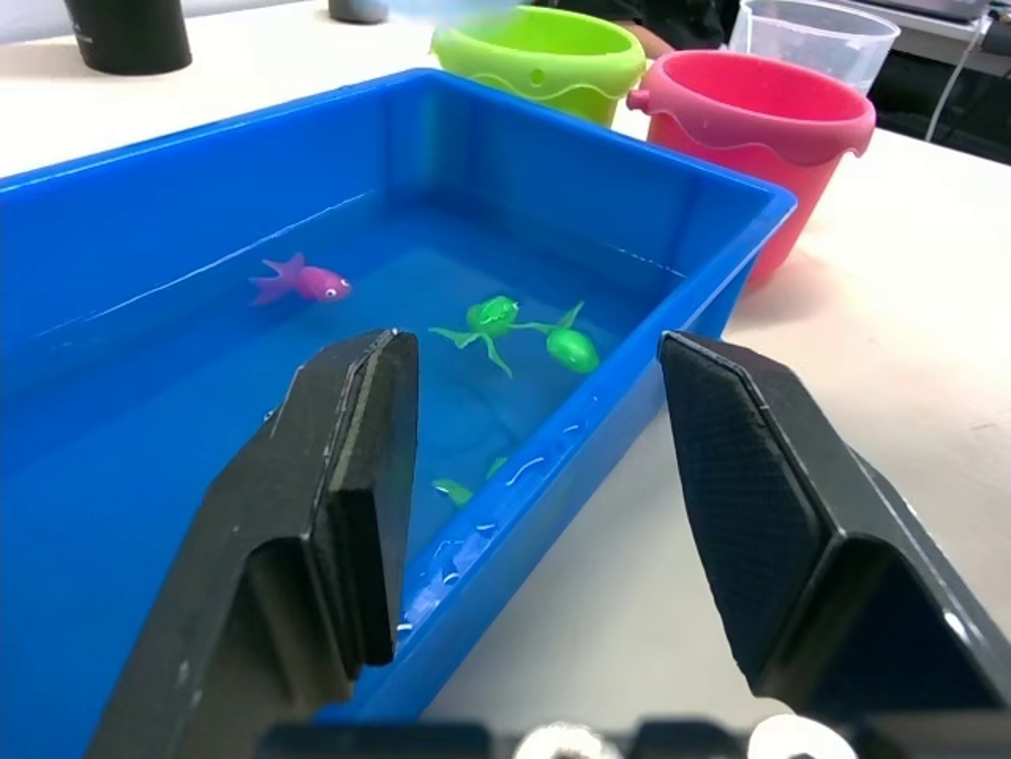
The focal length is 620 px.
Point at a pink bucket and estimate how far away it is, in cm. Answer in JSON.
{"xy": [770, 119], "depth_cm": 27.0}
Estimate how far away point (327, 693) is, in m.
0.065
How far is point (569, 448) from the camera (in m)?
0.140
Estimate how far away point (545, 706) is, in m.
0.153
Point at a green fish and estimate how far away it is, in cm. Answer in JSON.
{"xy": [493, 317], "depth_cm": 25.7}
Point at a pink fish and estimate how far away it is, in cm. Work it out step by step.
Location: (313, 283)
Edge pixels: (251, 280), (338, 276)
Apparent span = sqrt((338 - 251)**2 + (280 - 276)**2) = 87 px
Physical span ~ 3.6 cm
Depth = focal length * physical span / apparent span = 620 * 3.6 / 87 = 25.7 cm
